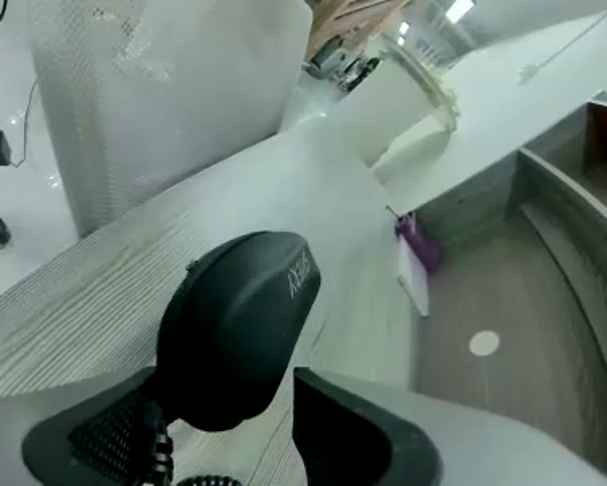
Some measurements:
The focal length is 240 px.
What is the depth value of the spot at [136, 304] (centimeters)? I'd say 13.6 cm.
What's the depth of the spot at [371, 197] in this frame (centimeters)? Somewhere near 57.4 cm.
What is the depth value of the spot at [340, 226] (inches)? About 15.6 in.
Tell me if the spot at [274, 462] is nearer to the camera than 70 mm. no
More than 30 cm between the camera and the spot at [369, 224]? yes
